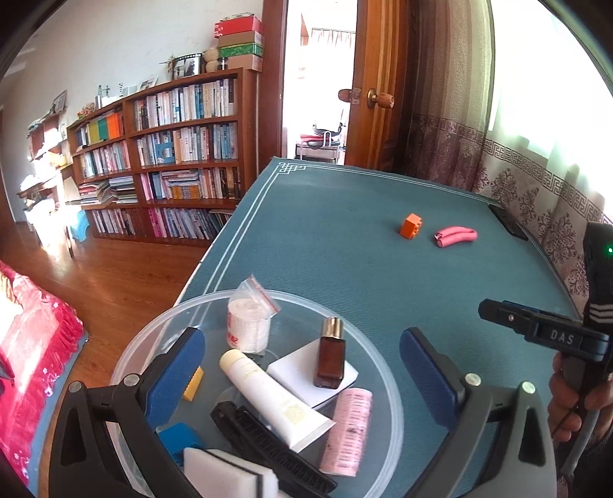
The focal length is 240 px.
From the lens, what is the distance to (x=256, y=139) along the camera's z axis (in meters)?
1.22

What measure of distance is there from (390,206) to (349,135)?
1.120 ft

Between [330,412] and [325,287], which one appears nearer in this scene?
[330,412]

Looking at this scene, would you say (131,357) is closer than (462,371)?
Yes

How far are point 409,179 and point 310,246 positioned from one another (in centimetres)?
44.4

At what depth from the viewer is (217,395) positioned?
6.48 inches

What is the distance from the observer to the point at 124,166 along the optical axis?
1.17 m

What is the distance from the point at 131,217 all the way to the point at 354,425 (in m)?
1.89

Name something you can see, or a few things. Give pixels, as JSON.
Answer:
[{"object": "clear round plastic container", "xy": [366, 369]}]

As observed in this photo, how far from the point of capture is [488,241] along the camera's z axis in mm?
383

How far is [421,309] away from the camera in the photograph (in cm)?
25.3

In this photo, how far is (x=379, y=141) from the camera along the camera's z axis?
0.78 metres

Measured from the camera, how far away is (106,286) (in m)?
1.12

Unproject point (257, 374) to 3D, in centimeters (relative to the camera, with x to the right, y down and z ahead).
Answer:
(-3.2, 8.0, 15.3)

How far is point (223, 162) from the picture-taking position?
114.6cm

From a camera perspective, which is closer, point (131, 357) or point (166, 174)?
point (131, 357)

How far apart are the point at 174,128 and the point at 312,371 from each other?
56.48 inches

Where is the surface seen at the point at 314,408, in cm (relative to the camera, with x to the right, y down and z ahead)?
(0.8, 10.4, 14.4)
